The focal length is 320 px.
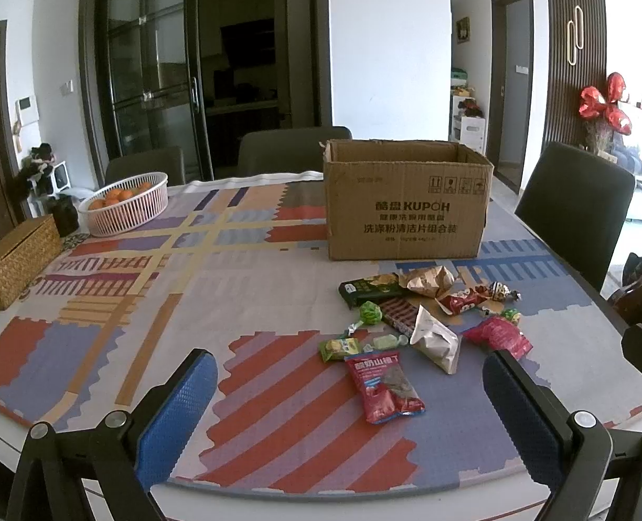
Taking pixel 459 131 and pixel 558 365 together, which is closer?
pixel 558 365

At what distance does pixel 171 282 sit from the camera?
18.38 inches

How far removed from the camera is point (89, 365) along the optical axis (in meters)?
0.32

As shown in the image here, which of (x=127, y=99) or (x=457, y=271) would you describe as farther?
(x=127, y=99)

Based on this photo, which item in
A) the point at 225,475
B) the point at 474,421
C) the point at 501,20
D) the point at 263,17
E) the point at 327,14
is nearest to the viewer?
the point at 225,475

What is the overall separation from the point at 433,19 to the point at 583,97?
167.3cm

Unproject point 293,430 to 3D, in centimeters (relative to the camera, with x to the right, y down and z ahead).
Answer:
(-2.7, 14.8, 25.5)

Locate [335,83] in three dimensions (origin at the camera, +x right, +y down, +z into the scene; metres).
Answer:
(0.058, -0.869, 1.409)

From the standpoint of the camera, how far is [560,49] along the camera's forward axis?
161.2 cm

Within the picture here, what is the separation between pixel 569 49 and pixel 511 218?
2.45 meters

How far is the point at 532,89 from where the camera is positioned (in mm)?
2089

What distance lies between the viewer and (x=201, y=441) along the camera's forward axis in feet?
0.80

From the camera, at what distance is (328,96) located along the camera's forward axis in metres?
1.45

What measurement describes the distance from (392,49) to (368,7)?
9.95 inches

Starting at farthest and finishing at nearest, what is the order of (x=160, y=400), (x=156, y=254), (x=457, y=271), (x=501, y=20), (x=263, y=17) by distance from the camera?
1. (x=501, y=20)
2. (x=263, y=17)
3. (x=156, y=254)
4. (x=457, y=271)
5. (x=160, y=400)

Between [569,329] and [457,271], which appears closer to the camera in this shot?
[569,329]

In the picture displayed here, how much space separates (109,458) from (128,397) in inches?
11.85

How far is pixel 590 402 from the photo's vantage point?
0.707 ft

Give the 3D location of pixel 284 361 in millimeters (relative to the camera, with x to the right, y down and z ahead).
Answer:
(-39, 106, 326)

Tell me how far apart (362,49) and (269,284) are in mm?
1387

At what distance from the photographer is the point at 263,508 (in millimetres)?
192

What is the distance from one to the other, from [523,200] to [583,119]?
83.41 inches

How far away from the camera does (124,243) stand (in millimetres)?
603
